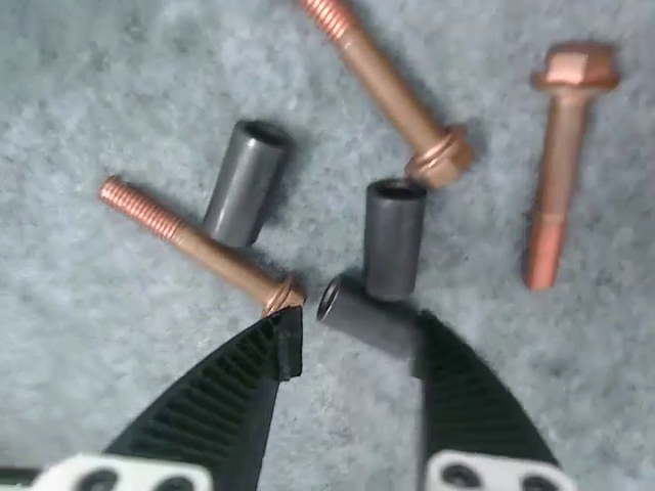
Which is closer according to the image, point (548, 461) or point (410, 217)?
point (548, 461)

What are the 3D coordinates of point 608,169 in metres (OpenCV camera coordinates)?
(0.083, -0.023, 0.141)

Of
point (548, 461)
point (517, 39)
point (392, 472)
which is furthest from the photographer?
point (392, 472)

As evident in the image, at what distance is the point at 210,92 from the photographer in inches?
5.37

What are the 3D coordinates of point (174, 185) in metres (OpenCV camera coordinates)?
(-0.053, -0.020, 0.152)

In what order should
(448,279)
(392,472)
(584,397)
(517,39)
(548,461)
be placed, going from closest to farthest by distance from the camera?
(548,461) < (517,39) < (448,279) < (584,397) < (392,472)

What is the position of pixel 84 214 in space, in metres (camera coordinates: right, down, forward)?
(-0.087, -0.011, 0.158)

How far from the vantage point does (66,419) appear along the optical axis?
21.1 centimetres

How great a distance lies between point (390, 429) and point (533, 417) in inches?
2.36

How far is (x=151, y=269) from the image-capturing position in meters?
0.17

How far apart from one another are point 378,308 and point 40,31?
13.0cm

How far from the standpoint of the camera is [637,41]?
12.4 centimetres

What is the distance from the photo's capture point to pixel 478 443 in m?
0.08

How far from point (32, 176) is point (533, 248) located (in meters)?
0.17

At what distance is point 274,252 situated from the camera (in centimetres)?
16.2

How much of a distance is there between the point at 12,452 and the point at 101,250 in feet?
0.46

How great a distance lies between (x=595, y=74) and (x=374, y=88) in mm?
55

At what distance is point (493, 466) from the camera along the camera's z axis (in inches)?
2.91

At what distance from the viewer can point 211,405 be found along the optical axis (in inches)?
3.62

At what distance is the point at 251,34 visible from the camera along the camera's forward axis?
0.13 m

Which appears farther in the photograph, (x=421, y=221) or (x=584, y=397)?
(x=584, y=397)

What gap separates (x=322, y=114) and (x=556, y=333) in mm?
117

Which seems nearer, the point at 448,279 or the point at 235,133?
the point at 235,133
